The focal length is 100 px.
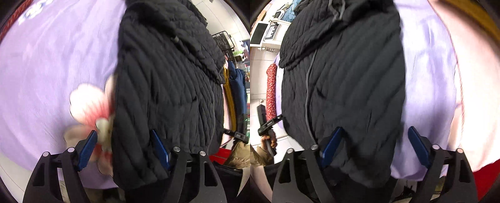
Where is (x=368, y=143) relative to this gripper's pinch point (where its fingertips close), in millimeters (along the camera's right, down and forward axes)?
(-9, 24, 2)

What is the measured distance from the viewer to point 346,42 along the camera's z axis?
0.501 ft

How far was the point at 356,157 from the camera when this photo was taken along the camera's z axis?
138mm

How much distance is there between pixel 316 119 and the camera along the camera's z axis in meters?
0.18

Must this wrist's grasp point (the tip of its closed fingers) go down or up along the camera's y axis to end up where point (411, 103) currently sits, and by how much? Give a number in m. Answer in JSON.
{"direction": "up", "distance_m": 0.034}

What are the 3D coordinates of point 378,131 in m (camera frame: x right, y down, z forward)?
(0.005, 0.041, 0.129)

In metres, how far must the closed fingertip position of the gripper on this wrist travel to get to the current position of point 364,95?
0.05

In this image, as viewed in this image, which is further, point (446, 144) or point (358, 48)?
point (358, 48)

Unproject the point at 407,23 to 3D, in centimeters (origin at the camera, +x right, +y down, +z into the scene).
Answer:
(5.4, -12.6, 11.0)

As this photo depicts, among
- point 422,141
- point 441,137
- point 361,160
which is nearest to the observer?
point 422,141

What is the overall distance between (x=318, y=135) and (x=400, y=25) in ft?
0.89

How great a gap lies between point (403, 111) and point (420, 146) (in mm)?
52

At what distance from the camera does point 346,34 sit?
0.502 ft

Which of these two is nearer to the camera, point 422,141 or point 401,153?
point 422,141

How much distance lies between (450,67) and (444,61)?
1.1cm

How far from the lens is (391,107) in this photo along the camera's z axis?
126mm

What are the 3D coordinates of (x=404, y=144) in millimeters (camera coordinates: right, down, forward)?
(42, 60, 121)

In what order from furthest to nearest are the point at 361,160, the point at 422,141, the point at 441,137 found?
the point at 361,160
the point at 441,137
the point at 422,141

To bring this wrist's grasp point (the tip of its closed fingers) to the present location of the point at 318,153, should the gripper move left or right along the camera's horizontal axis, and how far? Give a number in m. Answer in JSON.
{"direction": "left", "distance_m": 0.048}

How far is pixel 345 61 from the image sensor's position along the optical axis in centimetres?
15.2

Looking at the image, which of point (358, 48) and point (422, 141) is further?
point (358, 48)

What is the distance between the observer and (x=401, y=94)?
12.1cm

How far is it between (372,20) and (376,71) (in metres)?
0.11

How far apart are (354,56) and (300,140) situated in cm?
31.2

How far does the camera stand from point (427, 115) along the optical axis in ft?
0.36

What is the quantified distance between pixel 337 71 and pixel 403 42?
12.2 cm

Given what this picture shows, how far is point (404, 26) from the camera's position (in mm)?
114
